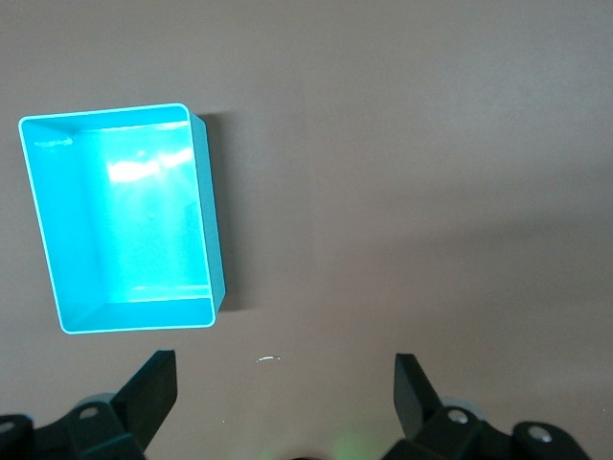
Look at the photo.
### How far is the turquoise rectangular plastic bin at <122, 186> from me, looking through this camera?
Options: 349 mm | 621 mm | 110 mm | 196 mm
621 mm

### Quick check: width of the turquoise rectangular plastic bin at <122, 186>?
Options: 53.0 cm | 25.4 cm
25.4 cm

